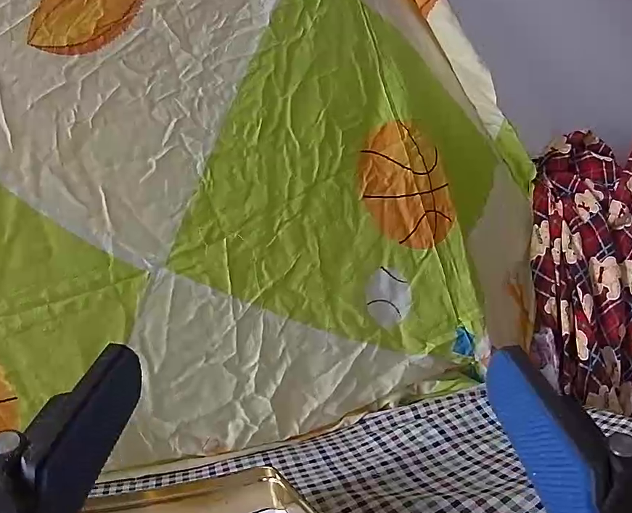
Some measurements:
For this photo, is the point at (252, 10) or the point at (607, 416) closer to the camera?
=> the point at (607, 416)
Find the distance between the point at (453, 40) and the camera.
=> 566 millimeters
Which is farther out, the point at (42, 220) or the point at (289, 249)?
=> the point at (289, 249)
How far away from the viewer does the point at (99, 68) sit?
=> 393 millimeters
